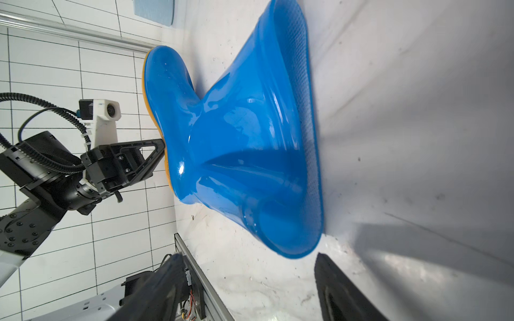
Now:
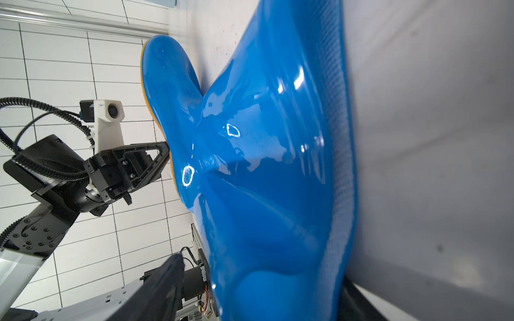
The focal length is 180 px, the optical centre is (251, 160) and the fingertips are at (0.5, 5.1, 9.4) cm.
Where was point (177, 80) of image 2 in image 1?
[176, 84]
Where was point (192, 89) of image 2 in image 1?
[190, 92]
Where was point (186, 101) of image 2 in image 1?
[185, 101]
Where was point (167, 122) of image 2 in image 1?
[166, 120]
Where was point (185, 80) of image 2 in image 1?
[184, 84]
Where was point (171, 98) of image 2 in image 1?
[171, 100]
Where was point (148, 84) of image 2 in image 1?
[148, 87]
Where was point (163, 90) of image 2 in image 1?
[163, 93]
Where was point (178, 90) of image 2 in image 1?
[177, 92]
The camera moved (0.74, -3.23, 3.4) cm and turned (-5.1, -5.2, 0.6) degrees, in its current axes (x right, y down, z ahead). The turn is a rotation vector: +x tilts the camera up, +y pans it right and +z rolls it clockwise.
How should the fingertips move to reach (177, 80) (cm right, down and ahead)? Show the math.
Match in image 1: (176, 84)
Lens distortion: small
Corrected for the turn = (176, 84) rotated by (5.1, 5.2, -0.6) degrees = (191, 68)
Shift in x = 191 - 177 = 14 px
Pixels from centre = 191 - 251 = -60 px
Depth = (focal length * move right - pixels from centre * move ahead) / shift = (180 * 0.74 - (-60) * 3.4) / 14 = (133.2 - (-204)) / 14 = 337.2 / 14 = 24.1 cm
Right of the camera: about -9.9 cm
Down from the camera: about -10.0 cm
Offset = (right, down, depth) - fingertips = (-9.9, -10.0, 24.1) - (0.5, 5.1, 9.4) = (-10.4, -15.1, 14.7) cm
If I closed now, would that point be between the fingertips? no
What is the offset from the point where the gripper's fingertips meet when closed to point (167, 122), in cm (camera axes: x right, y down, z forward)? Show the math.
Match in image 1: (166, 120)
Lens distortion: small, but non-square pixels can throw off triangulation
Depth: about 24.2 cm
Right of the camera: about -11.2 cm
Down from the camera: about -4.8 cm
Offset = (right, down, depth) - fingertips = (-11.2, -4.8, 24.2) - (0.5, 5.1, 9.4) = (-11.7, -9.9, 14.8) cm
If I closed now, would that point be between the fingertips? no
